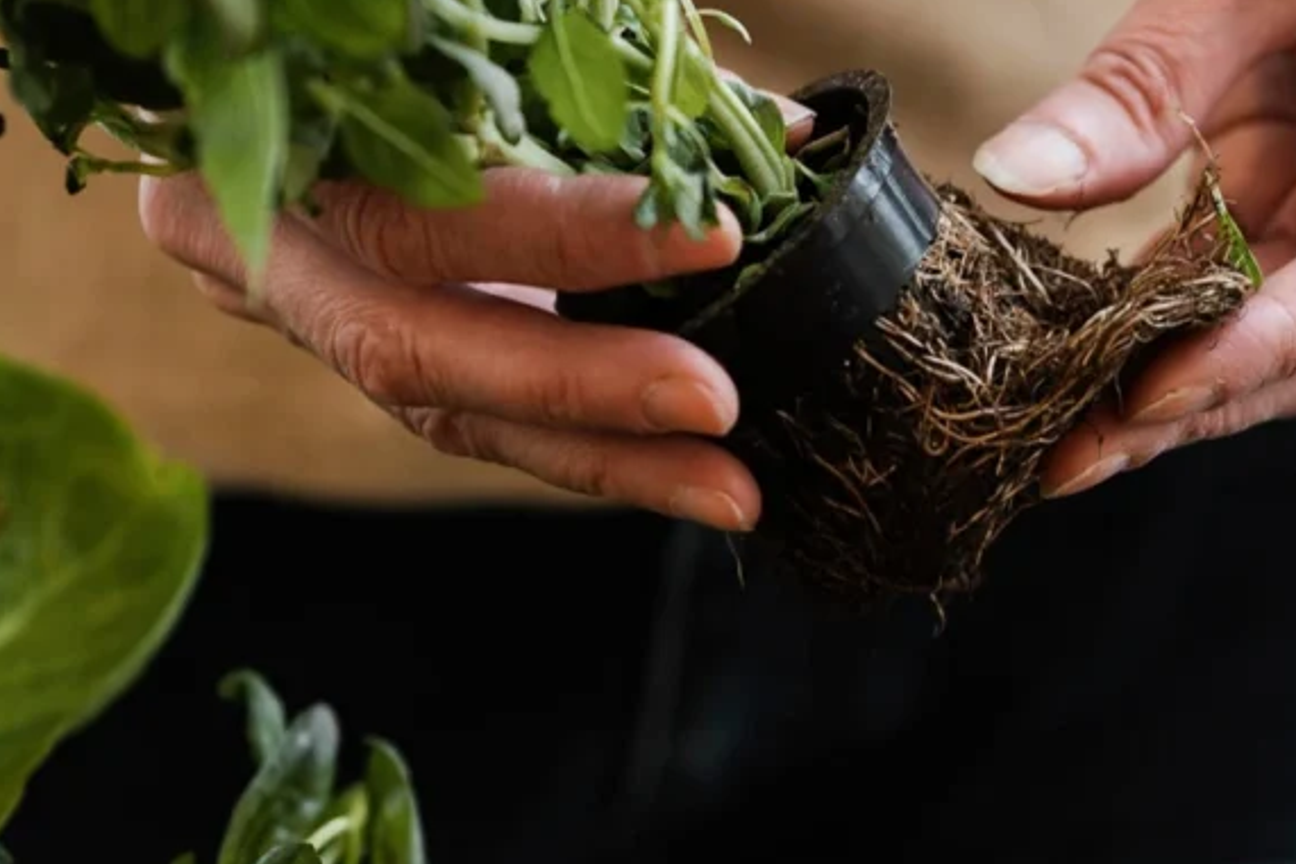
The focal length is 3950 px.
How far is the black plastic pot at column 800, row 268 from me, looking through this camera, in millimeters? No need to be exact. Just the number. 559
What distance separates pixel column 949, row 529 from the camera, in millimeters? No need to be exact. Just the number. 595
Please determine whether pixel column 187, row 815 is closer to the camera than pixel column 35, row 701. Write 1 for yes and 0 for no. 0
